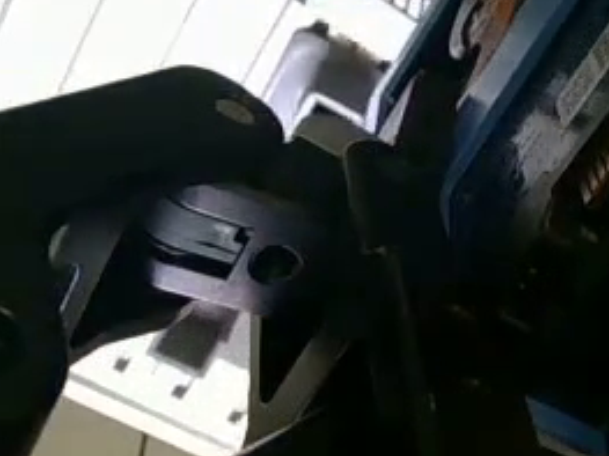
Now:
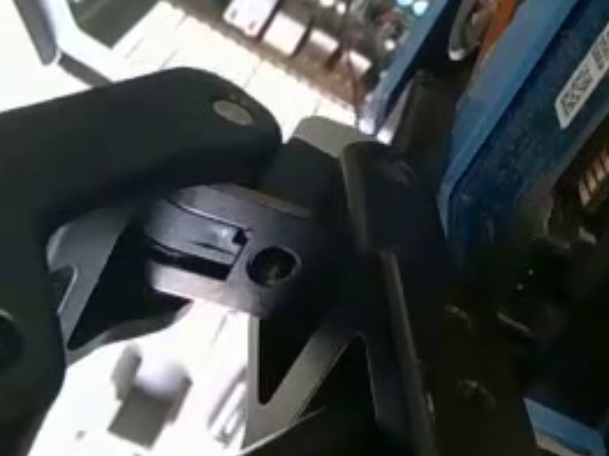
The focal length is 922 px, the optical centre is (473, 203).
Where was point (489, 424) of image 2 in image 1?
on the gripper
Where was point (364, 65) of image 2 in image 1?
out of view
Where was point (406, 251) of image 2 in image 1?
on the gripper
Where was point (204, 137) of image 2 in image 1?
on the gripper
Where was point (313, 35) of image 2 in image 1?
out of view
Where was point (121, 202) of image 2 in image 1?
on the gripper
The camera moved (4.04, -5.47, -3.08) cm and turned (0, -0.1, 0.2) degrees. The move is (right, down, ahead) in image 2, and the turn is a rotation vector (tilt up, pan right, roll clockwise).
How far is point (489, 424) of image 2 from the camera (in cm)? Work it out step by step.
In image 1: it moves with the camera, so can't triangulate
Depth by eye ~ 8.2 cm
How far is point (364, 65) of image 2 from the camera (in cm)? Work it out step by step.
In image 1: out of view, so can't triangulate
Depth by eye ~ 46.0 cm
